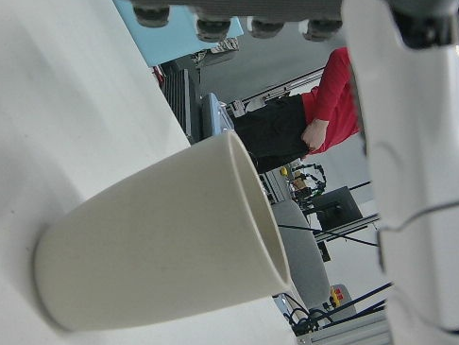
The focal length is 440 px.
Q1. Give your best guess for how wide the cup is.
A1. 60 millimetres

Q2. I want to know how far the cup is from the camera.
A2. 161 millimetres

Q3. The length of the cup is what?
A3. 121 millimetres

